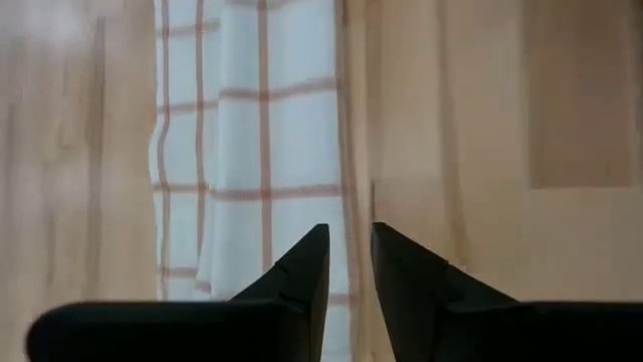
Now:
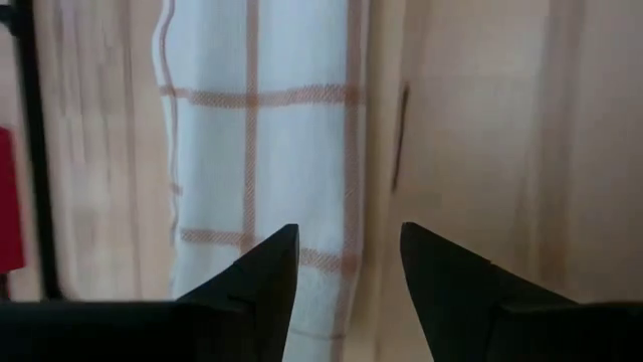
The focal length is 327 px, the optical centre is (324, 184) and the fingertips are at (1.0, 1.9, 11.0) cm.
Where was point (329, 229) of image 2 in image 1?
[340, 276]
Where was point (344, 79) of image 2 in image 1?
[338, 180]
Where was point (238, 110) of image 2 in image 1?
[256, 202]
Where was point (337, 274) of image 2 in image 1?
[347, 305]
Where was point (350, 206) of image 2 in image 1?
[350, 260]
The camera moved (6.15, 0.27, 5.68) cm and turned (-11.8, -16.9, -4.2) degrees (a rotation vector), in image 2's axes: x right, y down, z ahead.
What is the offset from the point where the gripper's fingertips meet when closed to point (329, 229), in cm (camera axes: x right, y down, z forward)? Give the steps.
In image 1: (340, 276)
Lens distortion: small
Corrected for the turn = (340, 276) rotated by (11.8, 16.9, 4.2) degrees = (434, 214)
Parallax in x = 434 − 329 = 105 px
Pixels from centre = 434 − 324 = 110 px
Depth = (focal length × move right − pixels from centre × move ahead) / parallax = (327 × 6.15 − 110 × 5.68) / 105 = (2011.05 − 624.8) / 105 = 1386.25 / 105 = 13.2 cm
Right of the camera = (x − centre x) × depth / focal length = (329 − 324) × 13.2 / 327 = 0.2 cm
Down from the camera = (y − centre y) × depth / focal length = (229 − 184) × 13.2 / 327 = 1.8 cm
Offset = (right, down, depth) − fingertips = (0.2, 1.8, 13.2) − (1.0, 1.9, 11.0) = (-0.8, -0.1, 2.2) cm
If I closed now, would that point be between the fingertips? no
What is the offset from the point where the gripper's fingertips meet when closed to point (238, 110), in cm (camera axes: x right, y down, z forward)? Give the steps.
In image 1: (256, 202)
Lens distortion: small
Corrected for the turn = (256, 202) rotated by (11.8, 16.9, 4.2) degrees = (355, 133)
Parallax in x = 355 − 238 = 117 px
Pixels from centre = 355 − 324 = 31 px
Depth = (focal length × move right − pixels from centre × move ahead) / parallax = (327 × 6.15 − 31 × 5.68) / 117 = (2011.05 − 176.08) / 117 = 1834.97 / 117 = 15.7 cm
Right of the camera = (x − centre x) × depth / focal length = (238 − 324) × 15.7 / 327 = -4.1 cm
Down from the camera = (y − centre y) × depth / focal length = (110 − 184) × 15.7 / 327 = -3.6 cm
Offset = (right, down, depth) − fingertips = (-4.1, -3.6, 15.7) − (1.0, 1.9, 11.0) = (-5.1, -5.5, 4.7) cm
If I closed now, would that point be between the fingertips? no
